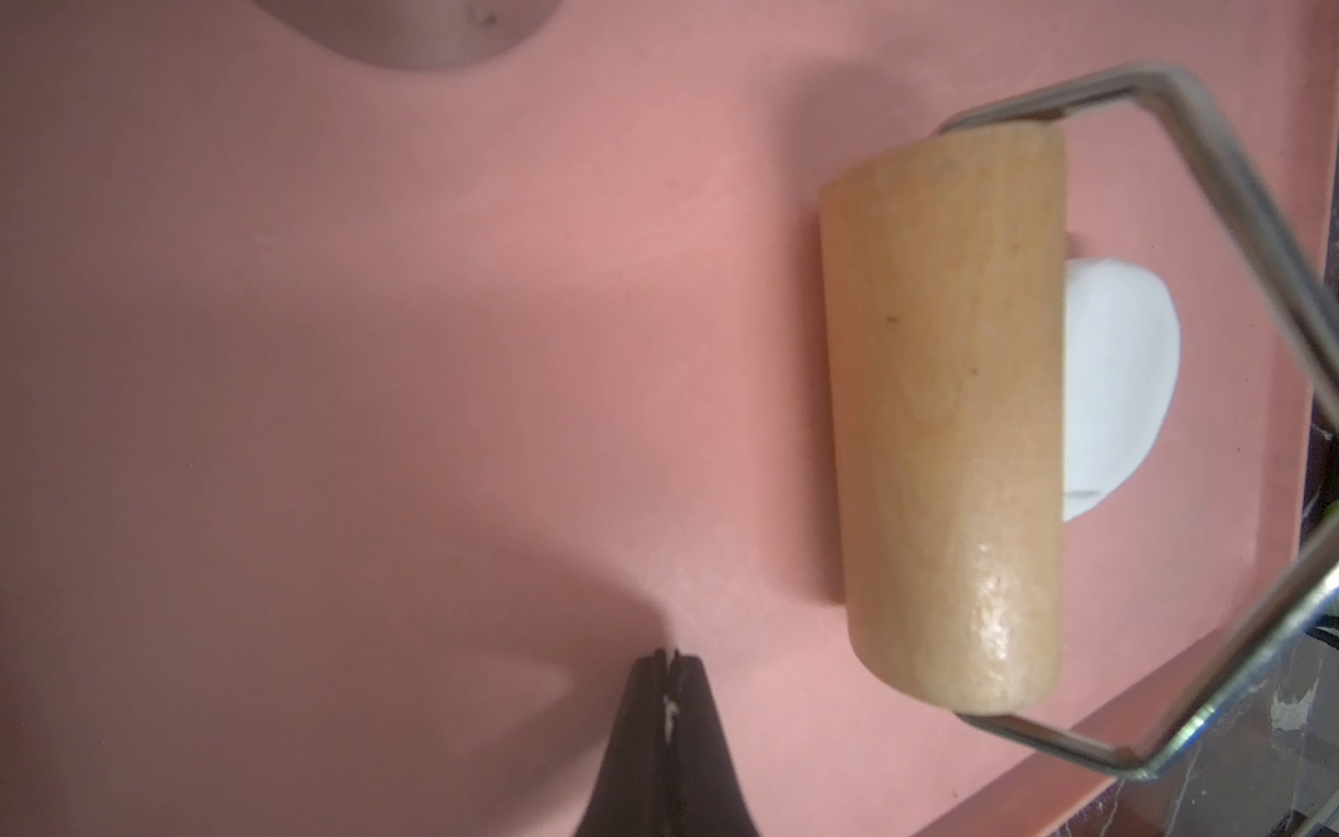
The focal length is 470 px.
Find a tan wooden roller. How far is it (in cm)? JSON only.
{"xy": [941, 222], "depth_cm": 7.5}
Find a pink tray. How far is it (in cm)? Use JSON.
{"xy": [415, 446], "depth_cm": 7.6}
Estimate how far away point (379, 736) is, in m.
0.079
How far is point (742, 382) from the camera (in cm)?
9.8
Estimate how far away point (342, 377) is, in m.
0.072
